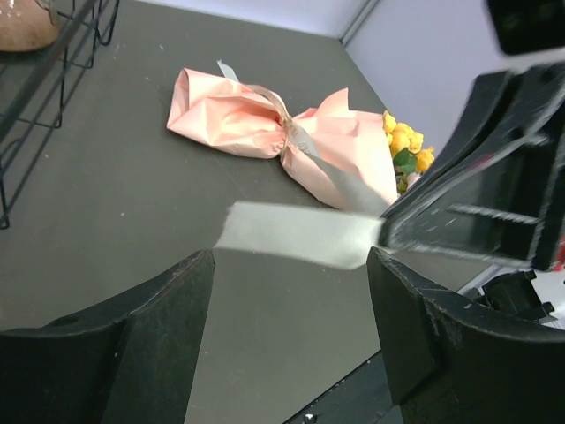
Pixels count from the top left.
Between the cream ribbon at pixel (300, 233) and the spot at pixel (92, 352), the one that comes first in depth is the spot at pixel (92, 352).
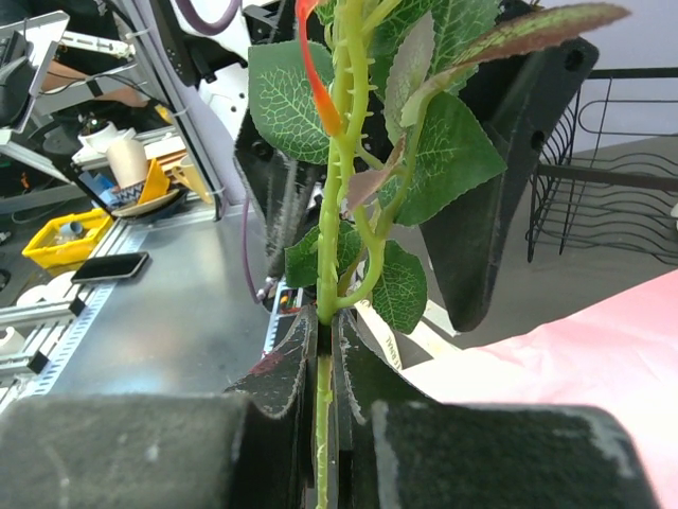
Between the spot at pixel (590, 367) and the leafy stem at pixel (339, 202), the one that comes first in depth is the leafy stem at pixel (339, 202).
